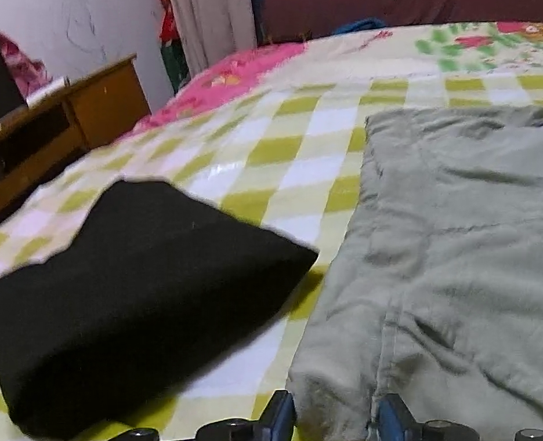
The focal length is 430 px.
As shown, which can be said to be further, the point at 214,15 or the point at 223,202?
the point at 214,15

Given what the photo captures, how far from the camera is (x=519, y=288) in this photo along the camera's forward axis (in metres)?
0.181

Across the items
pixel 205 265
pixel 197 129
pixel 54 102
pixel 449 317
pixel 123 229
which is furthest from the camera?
pixel 54 102

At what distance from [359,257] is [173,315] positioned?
0.110 meters

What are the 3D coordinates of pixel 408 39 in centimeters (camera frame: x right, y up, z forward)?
(33.8, 49.5, 104.4)

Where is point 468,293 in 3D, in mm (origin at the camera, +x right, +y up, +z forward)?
(93, -33, 190)

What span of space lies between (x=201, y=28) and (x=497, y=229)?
2.463 metres

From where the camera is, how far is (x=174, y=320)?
239mm

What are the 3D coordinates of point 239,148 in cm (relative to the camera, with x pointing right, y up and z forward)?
(-3.9, 8.8, 52.4)

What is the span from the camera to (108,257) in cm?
31.4

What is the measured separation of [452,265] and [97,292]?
0.700ft

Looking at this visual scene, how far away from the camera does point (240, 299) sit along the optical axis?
0.258m

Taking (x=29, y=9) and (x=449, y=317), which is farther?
(x=29, y=9)

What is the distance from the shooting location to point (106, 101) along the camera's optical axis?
1.448m

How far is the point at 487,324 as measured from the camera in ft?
0.578

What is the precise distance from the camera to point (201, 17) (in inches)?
90.67

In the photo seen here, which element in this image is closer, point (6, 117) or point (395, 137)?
point (395, 137)

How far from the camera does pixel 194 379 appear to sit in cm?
24.2

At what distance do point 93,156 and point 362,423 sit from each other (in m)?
0.827

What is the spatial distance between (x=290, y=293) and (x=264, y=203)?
137 millimetres

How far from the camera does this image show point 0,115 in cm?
136.3

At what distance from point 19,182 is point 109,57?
4.148ft

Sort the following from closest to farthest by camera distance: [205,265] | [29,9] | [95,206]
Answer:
[205,265], [95,206], [29,9]
